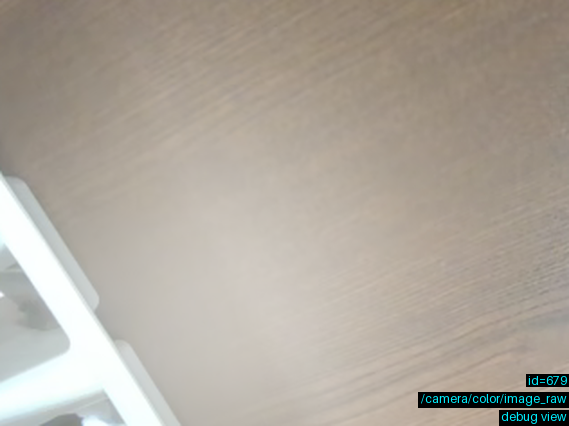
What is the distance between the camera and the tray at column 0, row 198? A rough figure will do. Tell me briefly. It's 31 centimeters away.
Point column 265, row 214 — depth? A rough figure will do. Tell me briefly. 32 centimeters.
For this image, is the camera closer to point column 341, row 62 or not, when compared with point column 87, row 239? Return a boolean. True
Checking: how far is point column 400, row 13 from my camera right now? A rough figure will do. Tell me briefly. It's about 27 centimeters away.
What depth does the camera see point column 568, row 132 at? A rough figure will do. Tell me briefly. About 26 centimeters.
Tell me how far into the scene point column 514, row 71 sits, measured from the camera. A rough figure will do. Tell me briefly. 26 centimeters, roughly.
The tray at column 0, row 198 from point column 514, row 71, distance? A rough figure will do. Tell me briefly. Approximately 26 centimeters.
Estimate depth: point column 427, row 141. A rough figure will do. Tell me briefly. I'd estimate 28 centimeters.
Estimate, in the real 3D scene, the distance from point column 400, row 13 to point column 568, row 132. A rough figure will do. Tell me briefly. About 10 centimeters.
